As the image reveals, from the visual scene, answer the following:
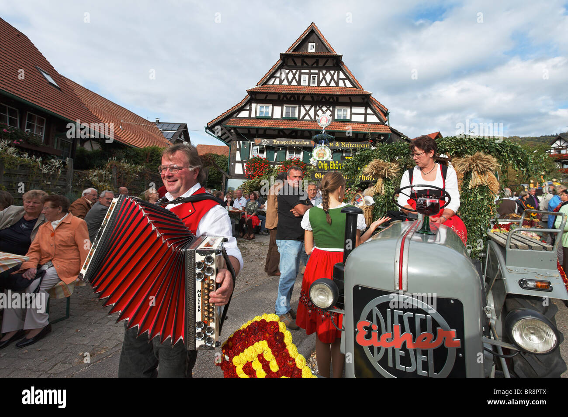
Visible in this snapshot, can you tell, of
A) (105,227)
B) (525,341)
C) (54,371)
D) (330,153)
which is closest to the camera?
(525,341)

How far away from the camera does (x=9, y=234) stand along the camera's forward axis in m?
3.95

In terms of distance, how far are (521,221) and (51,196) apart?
564 cm

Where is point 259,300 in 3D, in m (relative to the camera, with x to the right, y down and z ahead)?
(-0.39, 1.47, 4.60)

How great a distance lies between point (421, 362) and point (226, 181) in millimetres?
19247

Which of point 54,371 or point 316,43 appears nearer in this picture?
point 54,371

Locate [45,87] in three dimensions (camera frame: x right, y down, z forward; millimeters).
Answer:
(-11310, -5722, 13648)

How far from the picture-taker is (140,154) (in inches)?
705

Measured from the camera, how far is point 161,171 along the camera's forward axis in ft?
6.99

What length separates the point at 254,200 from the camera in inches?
432

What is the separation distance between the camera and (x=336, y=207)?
8.82 feet

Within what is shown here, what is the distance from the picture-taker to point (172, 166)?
6.61 ft

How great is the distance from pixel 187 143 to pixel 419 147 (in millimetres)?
2245

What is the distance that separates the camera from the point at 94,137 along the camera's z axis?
15844mm

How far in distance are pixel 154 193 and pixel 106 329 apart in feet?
9.50

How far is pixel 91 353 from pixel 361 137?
18609mm

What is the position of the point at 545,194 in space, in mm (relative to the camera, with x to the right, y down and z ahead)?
(9531, -517, 10484)

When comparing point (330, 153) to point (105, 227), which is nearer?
point (105, 227)

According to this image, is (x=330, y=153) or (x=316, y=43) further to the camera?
(x=316, y=43)

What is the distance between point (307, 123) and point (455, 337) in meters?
19.1

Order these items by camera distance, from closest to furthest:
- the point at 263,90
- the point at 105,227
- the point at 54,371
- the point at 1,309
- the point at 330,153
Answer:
1. the point at 105,227
2. the point at 54,371
3. the point at 1,309
4. the point at 330,153
5. the point at 263,90

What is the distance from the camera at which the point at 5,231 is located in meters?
3.96

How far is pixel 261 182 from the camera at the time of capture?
10.7 m
